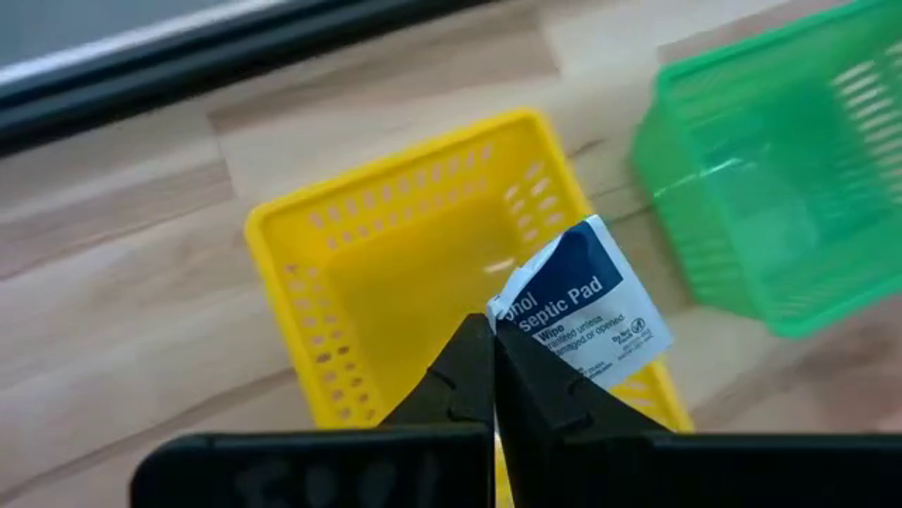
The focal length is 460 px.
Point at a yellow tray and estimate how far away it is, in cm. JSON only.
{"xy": [381, 268], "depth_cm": 21.0}
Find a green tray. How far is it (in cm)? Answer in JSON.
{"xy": [768, 184], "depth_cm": 23.7}
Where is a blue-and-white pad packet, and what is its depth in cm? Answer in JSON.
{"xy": [581, 306], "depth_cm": 11.0}
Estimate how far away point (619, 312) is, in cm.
11.1
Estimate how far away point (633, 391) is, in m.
0.17
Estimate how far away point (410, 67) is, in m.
0.23
